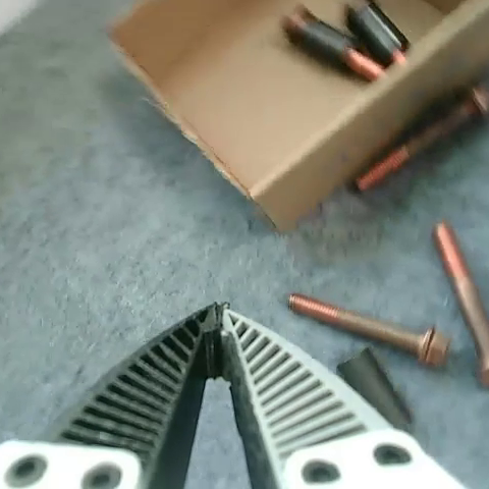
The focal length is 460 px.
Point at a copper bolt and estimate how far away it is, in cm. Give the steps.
Location: (431, 345)
Opposite edges: (295, 312), (448, 350)
Size in the image = √((448 − 295)² + (350 − 312)²) = 158 px
True size ≈ 7.1 cm
Depth = focal length × true size ÷ size in the image = 460 × 7.1 ÷ 158 = 20.7 cm
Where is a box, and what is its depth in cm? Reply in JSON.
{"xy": [288, 126], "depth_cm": 26.3}
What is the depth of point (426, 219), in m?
0.222
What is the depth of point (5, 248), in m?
0.313
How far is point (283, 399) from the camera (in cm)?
9.3
